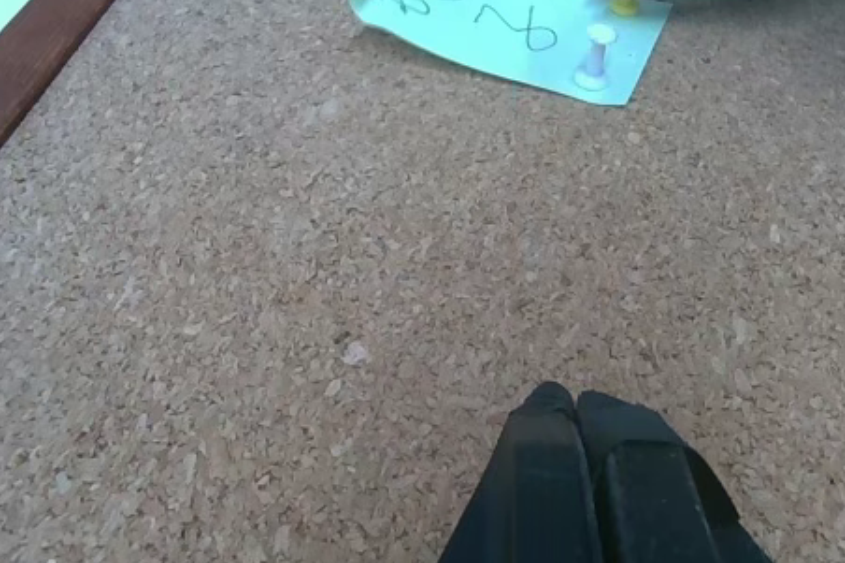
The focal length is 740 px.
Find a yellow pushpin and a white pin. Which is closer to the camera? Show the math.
Yellow pushpin: at (621, 4), depth: about 18.4 cm
White pin: at (593, 73), depth: about 16.2 cm
Depths: 16.2 < 18.4
Closer: white pin
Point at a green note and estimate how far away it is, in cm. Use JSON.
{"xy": [501, 21], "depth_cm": 17.8}
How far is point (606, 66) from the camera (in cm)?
16.7
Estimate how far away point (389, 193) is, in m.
0.14
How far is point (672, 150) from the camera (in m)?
0.15
